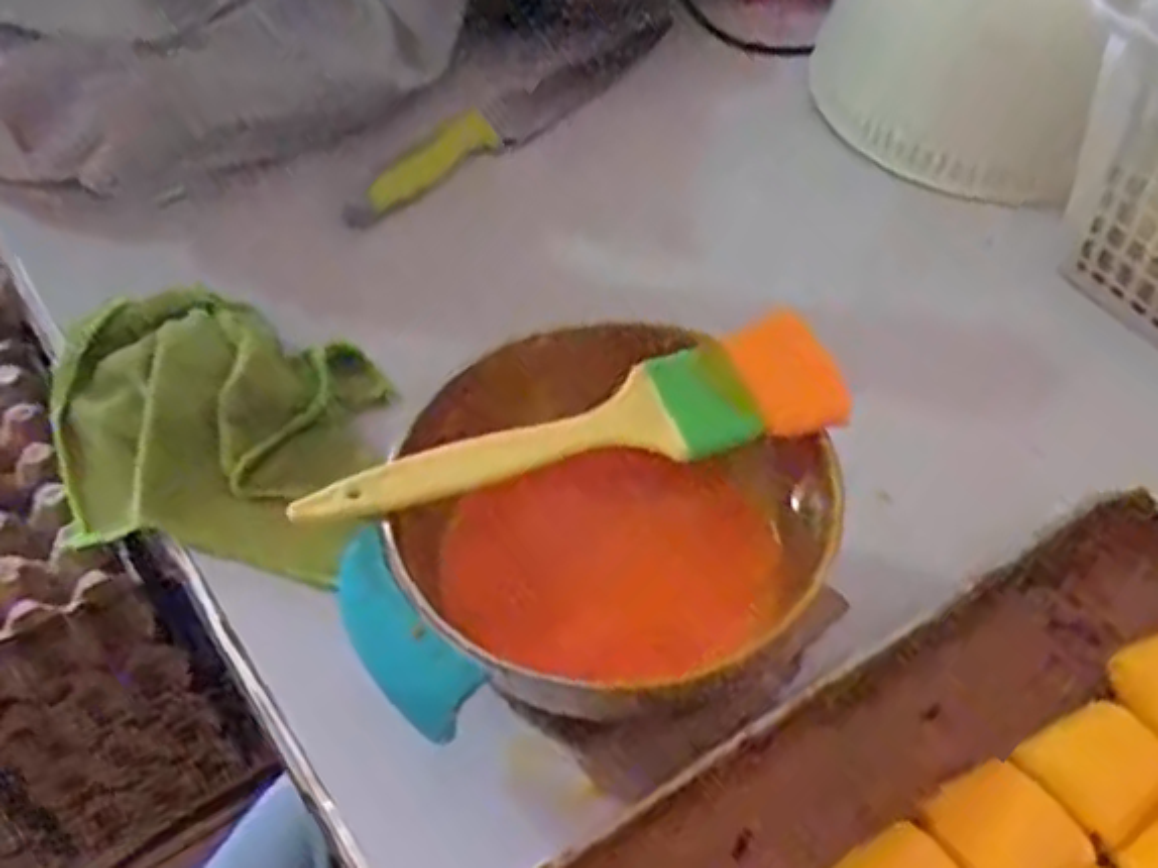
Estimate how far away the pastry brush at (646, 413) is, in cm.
46.0
